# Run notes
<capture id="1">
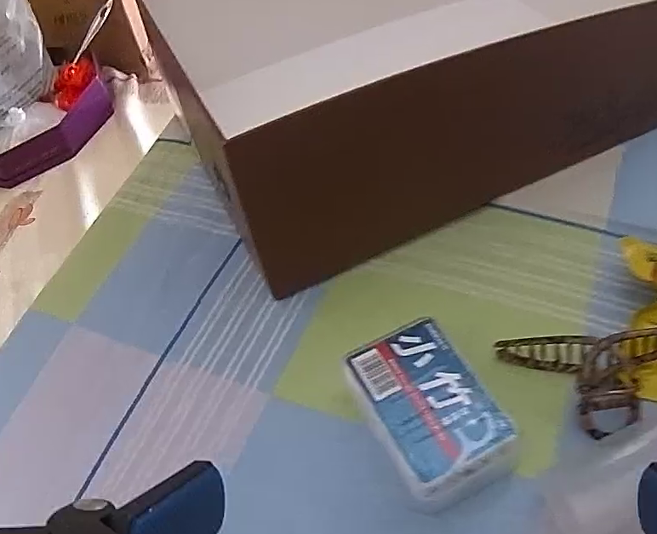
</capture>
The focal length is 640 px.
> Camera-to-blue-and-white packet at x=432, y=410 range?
about 27.5 cm
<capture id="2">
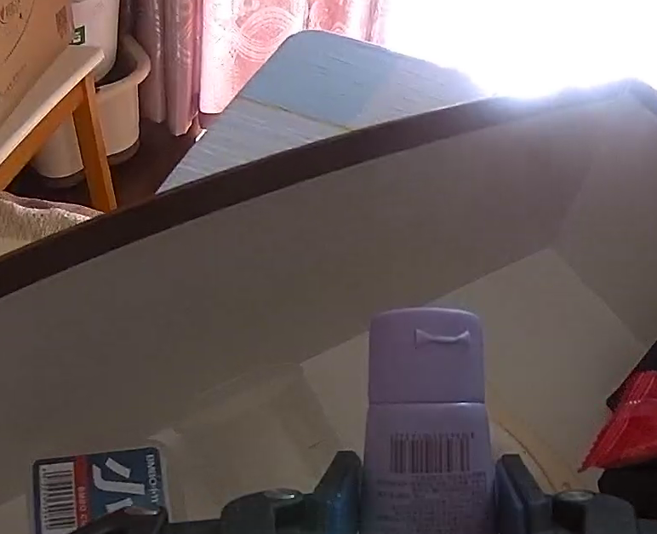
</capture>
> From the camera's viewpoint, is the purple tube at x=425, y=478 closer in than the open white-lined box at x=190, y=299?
yes
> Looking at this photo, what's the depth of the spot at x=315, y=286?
about 23.6 cm
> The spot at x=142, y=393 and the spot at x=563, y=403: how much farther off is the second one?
about 5.1 cm
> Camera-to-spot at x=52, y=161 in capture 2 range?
about 124.4 cm
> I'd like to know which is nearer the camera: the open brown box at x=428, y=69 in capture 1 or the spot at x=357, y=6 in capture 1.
the open brown box at x=428, y=69 in capture 1
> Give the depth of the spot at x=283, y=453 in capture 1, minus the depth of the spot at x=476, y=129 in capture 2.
8.6 cm
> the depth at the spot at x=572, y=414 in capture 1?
about 29.4 cm
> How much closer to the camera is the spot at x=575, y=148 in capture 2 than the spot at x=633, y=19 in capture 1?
6.4 cm
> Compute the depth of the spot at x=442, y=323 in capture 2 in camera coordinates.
about 14.2 cm
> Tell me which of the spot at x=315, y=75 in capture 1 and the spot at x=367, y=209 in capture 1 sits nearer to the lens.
the spot at x=367, y=209 in capture 1
